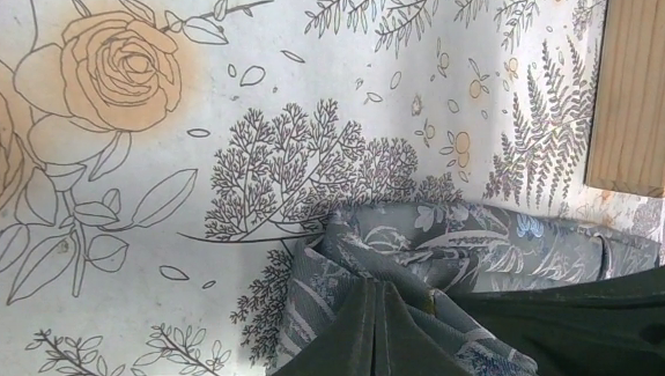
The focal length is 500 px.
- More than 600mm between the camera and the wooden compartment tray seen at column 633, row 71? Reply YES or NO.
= NO
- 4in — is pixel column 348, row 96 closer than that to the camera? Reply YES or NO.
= NO
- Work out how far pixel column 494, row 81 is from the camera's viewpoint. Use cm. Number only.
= 22.6
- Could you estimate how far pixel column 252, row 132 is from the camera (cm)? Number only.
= 14.4
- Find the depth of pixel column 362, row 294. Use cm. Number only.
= 12.6
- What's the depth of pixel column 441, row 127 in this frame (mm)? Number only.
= 204
